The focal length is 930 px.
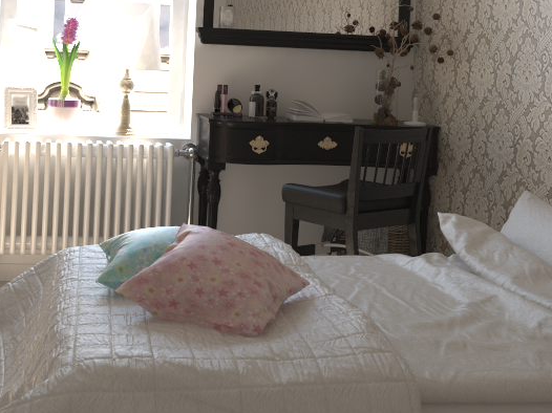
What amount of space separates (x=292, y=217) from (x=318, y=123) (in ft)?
1.80

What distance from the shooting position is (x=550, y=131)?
353 centimetres

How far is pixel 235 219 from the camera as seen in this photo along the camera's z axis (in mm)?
4636

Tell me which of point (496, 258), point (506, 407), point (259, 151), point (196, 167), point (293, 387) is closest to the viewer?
point (293, 387)

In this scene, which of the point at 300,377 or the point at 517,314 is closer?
the point at 300,377

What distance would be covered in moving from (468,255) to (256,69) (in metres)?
1.92

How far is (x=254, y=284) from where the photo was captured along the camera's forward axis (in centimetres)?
216

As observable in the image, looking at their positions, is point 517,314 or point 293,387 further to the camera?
point 517,314

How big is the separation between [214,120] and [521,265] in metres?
1.79

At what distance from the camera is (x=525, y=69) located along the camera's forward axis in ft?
12.1

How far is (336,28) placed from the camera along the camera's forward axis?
459 centimetres

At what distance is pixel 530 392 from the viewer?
2.03 metres

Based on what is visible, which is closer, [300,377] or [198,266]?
[300,377]

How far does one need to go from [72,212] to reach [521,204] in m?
2.17

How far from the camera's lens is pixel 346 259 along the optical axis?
10.0ft

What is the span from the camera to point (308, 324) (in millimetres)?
2162

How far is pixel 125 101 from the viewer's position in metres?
4.47

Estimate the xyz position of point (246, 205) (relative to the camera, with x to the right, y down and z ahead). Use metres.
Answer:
(-0.15, 0.00, 4.64)

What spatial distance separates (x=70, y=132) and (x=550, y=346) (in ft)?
9.16

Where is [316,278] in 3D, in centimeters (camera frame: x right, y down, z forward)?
(10, 18, 252)

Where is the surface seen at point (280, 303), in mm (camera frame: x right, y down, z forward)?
(8, 221, 2247)

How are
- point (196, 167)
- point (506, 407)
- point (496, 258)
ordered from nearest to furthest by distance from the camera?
point (506, 407) < point (496, 258) < point (196, 167)

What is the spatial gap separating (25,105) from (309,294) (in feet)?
8.02
